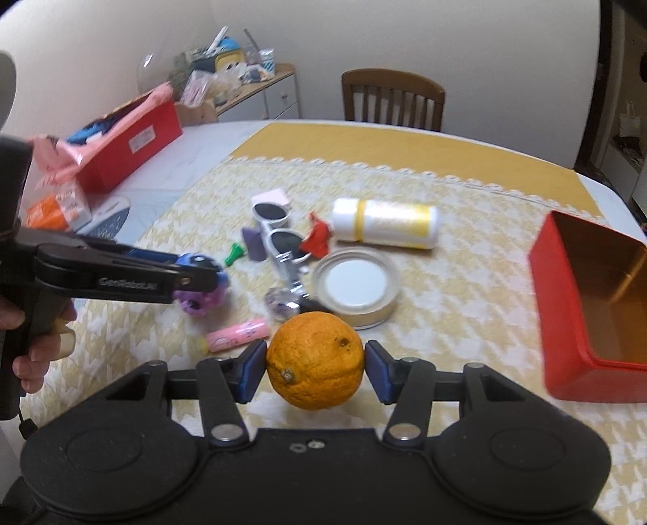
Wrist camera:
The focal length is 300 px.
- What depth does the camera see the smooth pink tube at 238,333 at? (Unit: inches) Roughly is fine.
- 9 inches.
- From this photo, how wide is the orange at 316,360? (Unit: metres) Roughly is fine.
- 0.04 metres.
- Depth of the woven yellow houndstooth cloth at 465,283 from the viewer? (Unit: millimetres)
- 270 millimetres.
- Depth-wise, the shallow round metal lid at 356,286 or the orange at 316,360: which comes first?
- The orange.
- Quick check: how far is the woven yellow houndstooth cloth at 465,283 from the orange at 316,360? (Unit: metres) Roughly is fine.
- 0.21 metres.
